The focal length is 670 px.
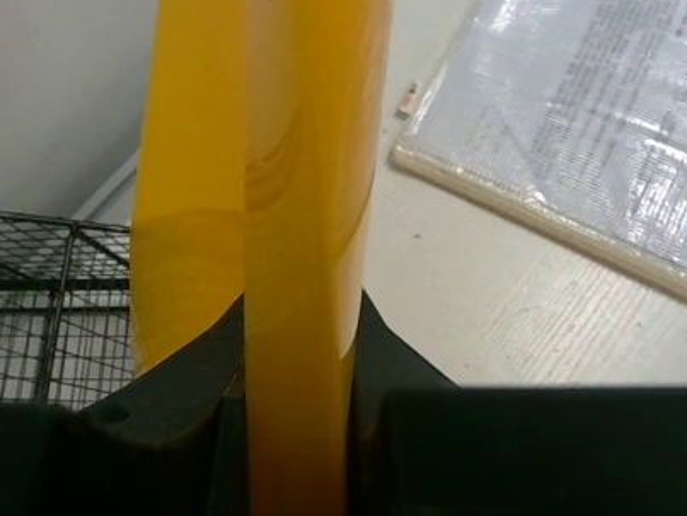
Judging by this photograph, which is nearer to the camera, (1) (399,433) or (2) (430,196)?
(1) (399,433)

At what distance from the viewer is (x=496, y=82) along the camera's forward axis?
0.464 m

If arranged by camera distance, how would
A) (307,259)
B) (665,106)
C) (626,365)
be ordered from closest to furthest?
1. (307,259)
2. (626,365)
3. (665,106)

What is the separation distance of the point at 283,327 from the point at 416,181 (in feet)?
1.258

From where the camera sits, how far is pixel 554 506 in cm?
3.2

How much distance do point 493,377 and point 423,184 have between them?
134 millimetres

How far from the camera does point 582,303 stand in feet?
1.370

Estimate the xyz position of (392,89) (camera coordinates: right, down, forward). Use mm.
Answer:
(36, -122, 476)

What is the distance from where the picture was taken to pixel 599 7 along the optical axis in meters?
0.471

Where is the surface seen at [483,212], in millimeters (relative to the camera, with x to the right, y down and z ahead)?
(92, -31, 442)

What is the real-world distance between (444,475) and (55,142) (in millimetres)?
490

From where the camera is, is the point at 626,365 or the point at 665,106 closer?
the point at 626,365

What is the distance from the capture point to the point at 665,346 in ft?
1.327

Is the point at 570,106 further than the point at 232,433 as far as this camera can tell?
Yes

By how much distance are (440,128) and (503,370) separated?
168 millimetres

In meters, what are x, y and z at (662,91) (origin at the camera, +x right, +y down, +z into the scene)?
(0.216, -0.114, 0.447)

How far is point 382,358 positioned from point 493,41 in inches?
16.84

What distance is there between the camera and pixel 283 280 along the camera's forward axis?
0.079 metres

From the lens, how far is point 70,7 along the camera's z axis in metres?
0.405

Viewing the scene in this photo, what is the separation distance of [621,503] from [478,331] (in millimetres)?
397

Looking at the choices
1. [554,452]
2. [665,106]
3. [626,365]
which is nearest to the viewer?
[554,452]

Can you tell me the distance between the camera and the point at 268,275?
0.079 m

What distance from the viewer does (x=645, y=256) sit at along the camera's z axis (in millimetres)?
419
